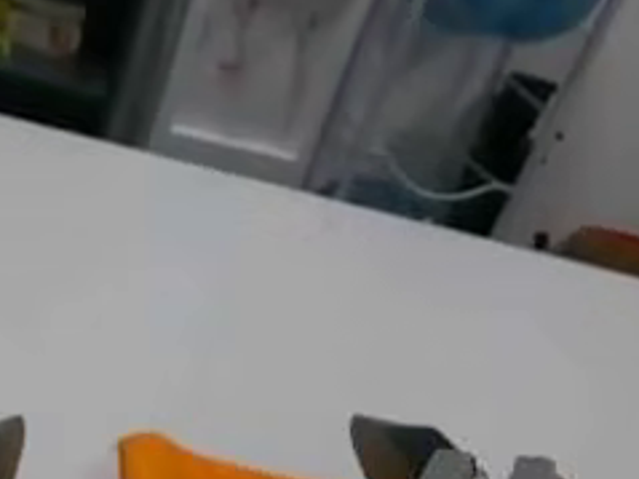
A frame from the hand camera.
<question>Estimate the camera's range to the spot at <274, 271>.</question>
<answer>17.1 in</answer>
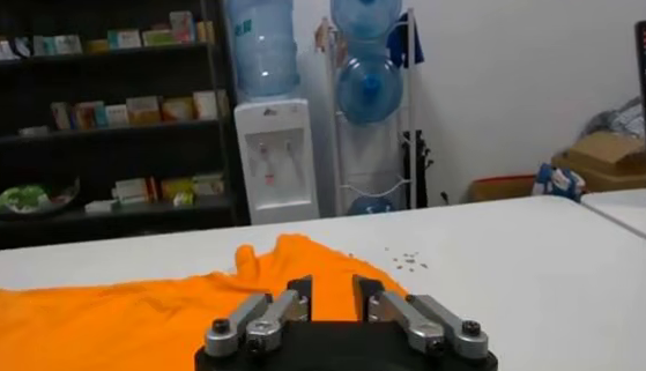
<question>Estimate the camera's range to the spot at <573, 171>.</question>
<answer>72.1 in</answer>
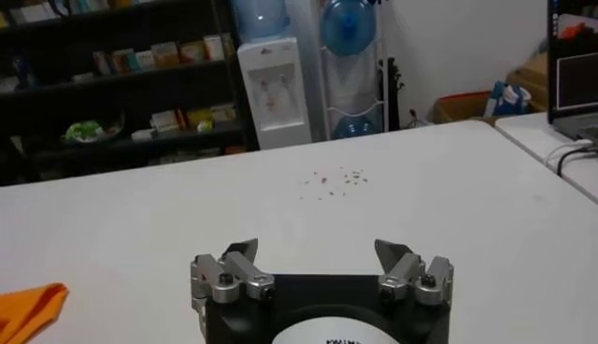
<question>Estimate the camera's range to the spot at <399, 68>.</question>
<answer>75.1 in</answer>
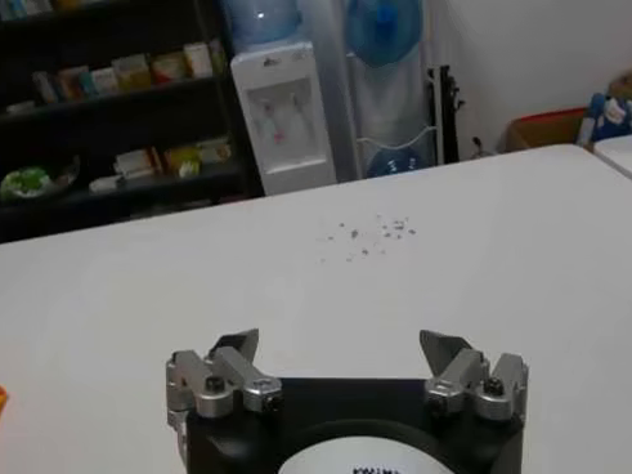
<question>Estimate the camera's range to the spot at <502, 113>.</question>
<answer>77.1 in</answer>
